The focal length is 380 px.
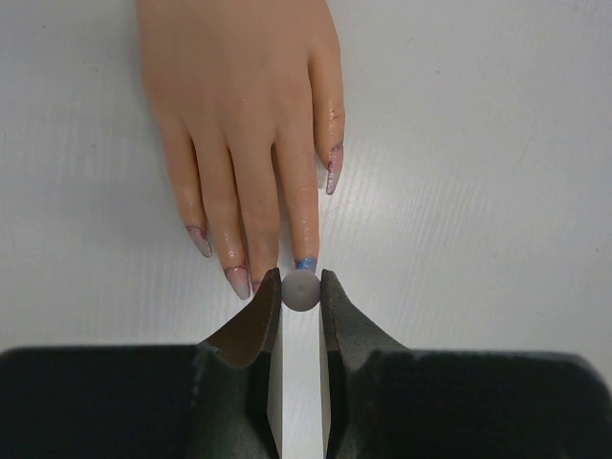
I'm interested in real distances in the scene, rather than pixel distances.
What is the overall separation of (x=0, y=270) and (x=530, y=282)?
302mm

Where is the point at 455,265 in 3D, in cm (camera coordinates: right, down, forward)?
(9.1, 1.8, 23.1)

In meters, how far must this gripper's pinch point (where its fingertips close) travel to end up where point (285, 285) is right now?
0.016

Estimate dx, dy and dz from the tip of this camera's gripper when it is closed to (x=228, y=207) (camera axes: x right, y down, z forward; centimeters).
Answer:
(-3.5, -3.0, 2.0)

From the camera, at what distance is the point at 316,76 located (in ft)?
0.522

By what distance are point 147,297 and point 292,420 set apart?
0.116 meters

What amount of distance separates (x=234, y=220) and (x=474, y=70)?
153 mm

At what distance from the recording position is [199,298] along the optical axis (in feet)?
0.647

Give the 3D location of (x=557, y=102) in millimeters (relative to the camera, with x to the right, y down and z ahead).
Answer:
(148, -79, 221)

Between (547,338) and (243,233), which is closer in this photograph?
(243,233)

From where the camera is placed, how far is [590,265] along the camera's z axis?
0.852ft

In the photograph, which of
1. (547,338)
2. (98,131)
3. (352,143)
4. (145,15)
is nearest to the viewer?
(145,15)

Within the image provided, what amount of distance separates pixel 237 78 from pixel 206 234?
0.252 feet

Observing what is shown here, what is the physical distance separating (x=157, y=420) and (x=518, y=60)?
24.8 centimetres

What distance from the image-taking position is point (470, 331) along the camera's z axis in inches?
9.72

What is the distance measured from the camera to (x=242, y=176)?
16.1 cm

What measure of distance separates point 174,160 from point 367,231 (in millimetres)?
108

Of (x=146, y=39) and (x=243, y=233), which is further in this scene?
(x=243, y=233)

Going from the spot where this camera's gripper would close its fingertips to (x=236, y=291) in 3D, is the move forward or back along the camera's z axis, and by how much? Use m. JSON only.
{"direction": "forward", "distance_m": 0.042}

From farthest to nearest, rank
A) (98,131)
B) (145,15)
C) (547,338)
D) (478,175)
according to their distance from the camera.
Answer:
(547,338)
(478,175)
(98,131)
(145,15)

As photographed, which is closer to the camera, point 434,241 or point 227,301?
point 227,301

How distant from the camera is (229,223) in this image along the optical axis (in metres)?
0.174

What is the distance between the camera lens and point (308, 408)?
0.231m

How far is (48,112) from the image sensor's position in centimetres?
16.1

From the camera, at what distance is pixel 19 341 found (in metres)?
0.180

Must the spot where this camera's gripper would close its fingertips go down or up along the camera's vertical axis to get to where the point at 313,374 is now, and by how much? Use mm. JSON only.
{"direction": "down", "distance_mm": 66}

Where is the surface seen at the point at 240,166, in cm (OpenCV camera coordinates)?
(-2.9, -2.9, 15.9)
